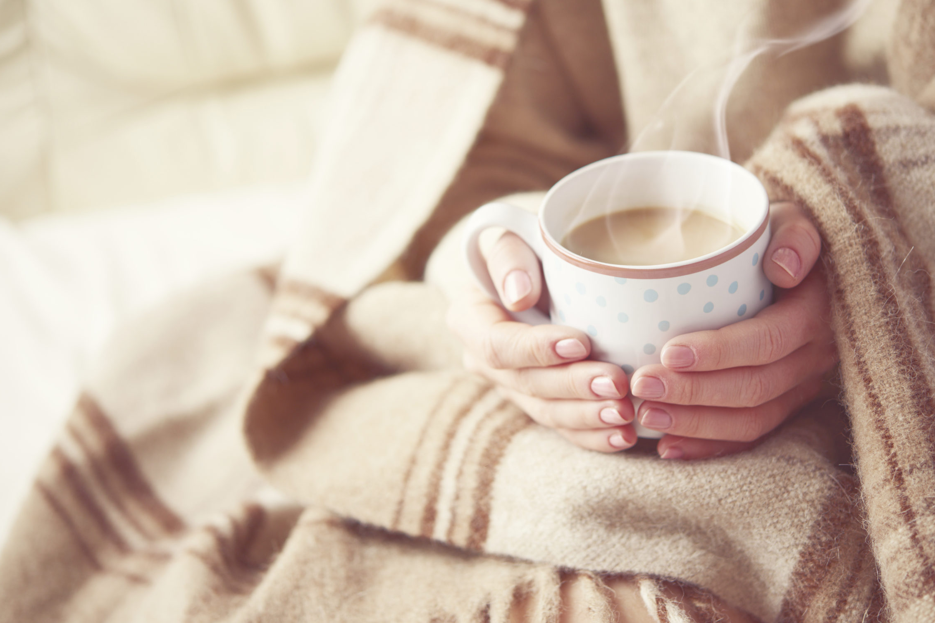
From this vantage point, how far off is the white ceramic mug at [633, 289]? 348 mm
